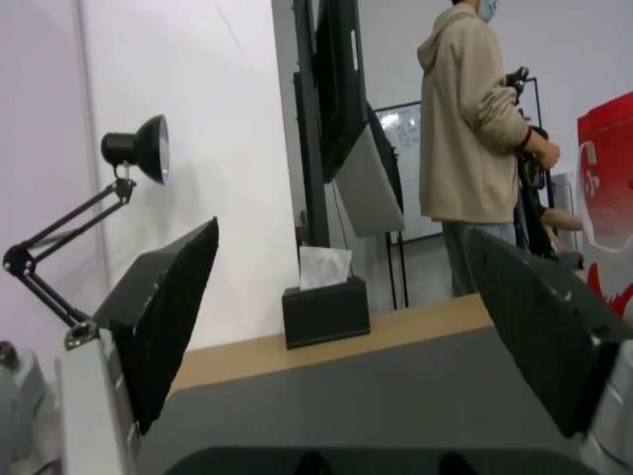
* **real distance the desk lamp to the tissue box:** 520mm
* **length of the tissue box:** 197mm
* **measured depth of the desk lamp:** 716mm
